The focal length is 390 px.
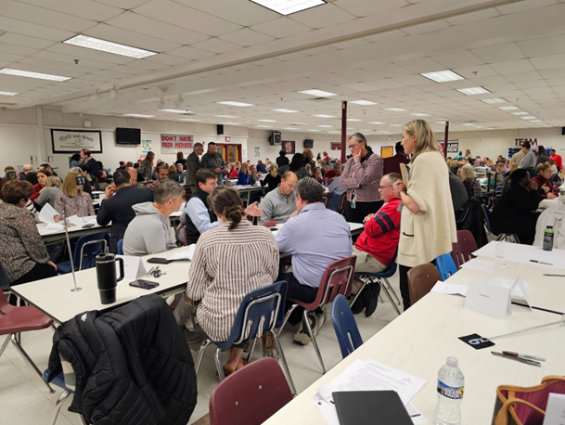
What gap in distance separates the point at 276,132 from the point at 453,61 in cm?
1427

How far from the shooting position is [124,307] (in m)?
1.55

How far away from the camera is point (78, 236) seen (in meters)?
4.29

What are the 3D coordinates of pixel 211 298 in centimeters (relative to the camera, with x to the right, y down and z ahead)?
(-39, 48, 214)

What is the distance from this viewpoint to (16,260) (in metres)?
2.98

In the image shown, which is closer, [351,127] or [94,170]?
[94,170]

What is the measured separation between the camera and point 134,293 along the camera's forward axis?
7.08 ft

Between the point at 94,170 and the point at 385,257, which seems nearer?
the point at 385,257

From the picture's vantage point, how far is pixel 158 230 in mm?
2885

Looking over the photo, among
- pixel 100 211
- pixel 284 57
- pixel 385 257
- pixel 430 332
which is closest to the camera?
pixel 430 332

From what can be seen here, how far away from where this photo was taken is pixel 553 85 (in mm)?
7574

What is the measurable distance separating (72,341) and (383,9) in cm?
395

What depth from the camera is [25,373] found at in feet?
8.67

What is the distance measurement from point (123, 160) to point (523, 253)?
43.4 ft

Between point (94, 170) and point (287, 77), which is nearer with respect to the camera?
point (287, 77)

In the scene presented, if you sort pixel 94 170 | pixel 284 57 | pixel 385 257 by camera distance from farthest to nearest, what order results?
pixel 94 170 → pixel 284 57 → pixel 385 257

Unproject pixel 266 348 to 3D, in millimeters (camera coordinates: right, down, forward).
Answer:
(-109, 937, 2658)

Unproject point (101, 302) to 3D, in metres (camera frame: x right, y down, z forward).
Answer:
(-0.95, 0.47, 2.02)

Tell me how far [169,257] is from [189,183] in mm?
5070

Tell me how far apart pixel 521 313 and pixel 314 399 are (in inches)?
47.1

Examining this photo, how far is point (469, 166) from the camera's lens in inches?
239

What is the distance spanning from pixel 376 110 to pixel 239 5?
8536 mm

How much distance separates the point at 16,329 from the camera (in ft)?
7.55
